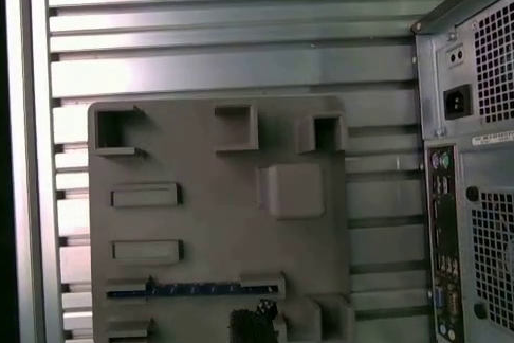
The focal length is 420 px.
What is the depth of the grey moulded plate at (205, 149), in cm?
35.3
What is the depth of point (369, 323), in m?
0.360
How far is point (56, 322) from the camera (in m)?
0.354
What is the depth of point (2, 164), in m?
1.137
